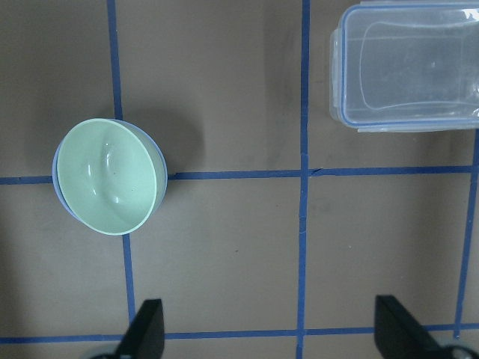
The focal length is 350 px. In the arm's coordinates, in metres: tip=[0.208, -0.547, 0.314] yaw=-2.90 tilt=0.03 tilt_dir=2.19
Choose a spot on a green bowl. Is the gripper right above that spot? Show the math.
Green bowl: at (110, 164)
Spot straight below the gripper: (248, 194)
Error right in the image ≈ -0.182 m
Error up in the image ≈ 0.045 m
Image right, in the arm's axes = (cos(yaw), sin(yaw)) = (cos(-2.90), sin(-2.90)) = (-0.971, -0.239)
Image up, in the arm's axes = (-sin(yaw), cos(yaw)) = (0.239, -0.971)
Move = error right * image right + error up * image up = -0.182 * (-0.971, -0.239) + 0.045 * (0.239, -0.971) = (0.187, 0.000) m
Goal = tip + move = (0.208, -0.547) + (0.187, 0.000) = (0.395, -0.547) m
Distance to move = sqrt(0.187^2 + 0.000^2) = 0.187 m
Lined up (within 0.02 m)? 0.187 >= 0.02, so no
